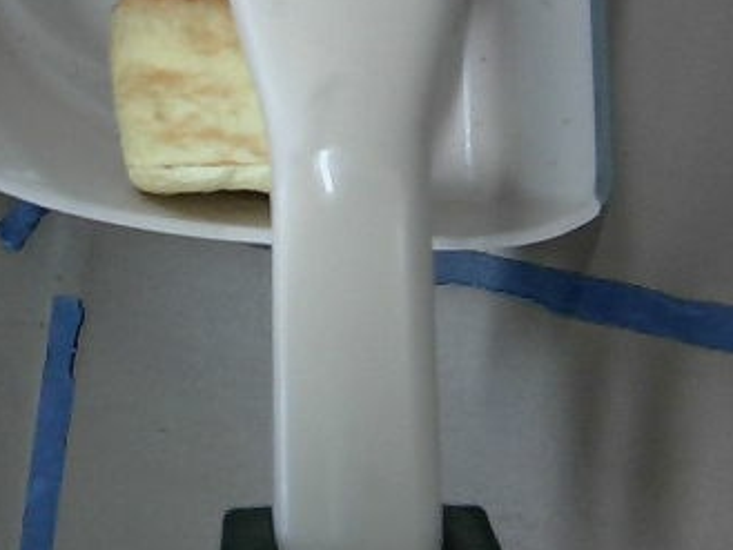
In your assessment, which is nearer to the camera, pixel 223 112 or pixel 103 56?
pixel 223 112

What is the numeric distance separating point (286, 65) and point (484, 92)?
0.359ft

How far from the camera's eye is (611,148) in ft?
0.771

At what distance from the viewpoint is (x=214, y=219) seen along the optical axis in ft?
0.679

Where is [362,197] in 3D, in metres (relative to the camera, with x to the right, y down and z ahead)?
(-0.001, -0.010, 0.137)

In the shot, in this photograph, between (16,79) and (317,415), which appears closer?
(317,415)

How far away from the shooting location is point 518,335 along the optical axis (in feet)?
0.810

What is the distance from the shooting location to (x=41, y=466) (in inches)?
11.16

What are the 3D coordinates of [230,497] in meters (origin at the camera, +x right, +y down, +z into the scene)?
(-0.035, 0.058, 0.271)

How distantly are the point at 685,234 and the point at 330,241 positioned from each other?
0.402ft

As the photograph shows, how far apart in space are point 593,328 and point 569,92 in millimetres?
54

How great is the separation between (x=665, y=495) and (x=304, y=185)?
0.473ft

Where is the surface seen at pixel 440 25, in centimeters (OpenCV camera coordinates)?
(1.0, -3.3, 13.8)

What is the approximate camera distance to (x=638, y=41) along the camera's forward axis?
0.755 feet

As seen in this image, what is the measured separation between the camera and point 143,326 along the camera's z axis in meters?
0.270

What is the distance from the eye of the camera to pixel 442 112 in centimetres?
14.3

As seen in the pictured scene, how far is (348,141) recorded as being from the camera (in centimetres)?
13.6

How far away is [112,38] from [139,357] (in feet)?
0.309

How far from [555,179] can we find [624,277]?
0.027m

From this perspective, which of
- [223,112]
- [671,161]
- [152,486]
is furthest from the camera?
[152,486]

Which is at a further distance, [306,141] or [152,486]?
[152,486]

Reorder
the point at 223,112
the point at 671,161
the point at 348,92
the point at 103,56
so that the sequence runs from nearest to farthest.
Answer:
the point at 348,92 < the point at 223,112 < the point at 671,161 < the point at 103,56

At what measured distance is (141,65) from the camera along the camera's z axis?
20.6cm
